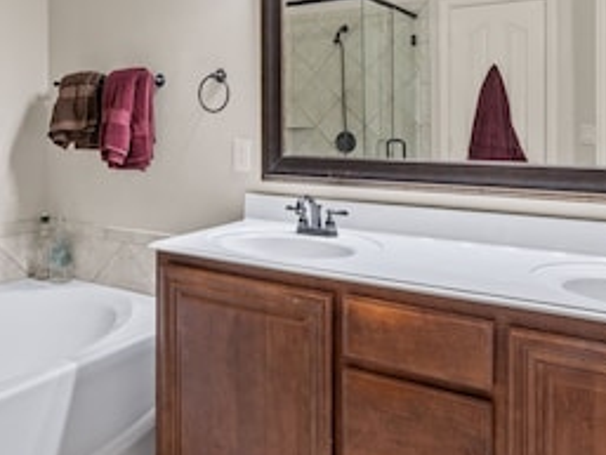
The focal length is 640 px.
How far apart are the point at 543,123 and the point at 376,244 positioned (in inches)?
22.5

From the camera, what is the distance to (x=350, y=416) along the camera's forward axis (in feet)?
5.36

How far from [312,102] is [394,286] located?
88 centimetres

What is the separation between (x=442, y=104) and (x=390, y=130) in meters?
0.18

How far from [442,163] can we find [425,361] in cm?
70

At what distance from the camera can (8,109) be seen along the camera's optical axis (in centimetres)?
263

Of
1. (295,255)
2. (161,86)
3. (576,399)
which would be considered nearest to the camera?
(576,399)

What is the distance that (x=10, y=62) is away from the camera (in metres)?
2.60

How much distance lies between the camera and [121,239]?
2.66 meters

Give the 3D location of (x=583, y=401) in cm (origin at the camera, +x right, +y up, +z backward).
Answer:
(52, -31, -135)

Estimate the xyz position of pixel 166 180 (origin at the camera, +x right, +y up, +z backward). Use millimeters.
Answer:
(-549, 198, -2524)

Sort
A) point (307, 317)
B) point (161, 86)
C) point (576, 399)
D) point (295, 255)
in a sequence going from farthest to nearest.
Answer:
point (161, 86) > point (295, 255) > point (307, 317) > point (576, 399)

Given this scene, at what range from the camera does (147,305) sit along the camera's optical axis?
2.48 metres

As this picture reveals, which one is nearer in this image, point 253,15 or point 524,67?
point 524,67

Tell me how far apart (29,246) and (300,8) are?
1.61 m

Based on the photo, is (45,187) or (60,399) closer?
(60,399)

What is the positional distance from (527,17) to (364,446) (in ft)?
3.99

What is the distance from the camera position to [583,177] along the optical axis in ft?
5.86

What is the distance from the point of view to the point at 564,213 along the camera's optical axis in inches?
71.6

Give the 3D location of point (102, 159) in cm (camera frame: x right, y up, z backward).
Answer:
(-81, 28, -252)

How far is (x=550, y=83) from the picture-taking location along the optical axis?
1803 millimetres

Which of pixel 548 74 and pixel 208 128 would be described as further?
pixel 208 128

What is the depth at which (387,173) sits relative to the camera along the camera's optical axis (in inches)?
81.8
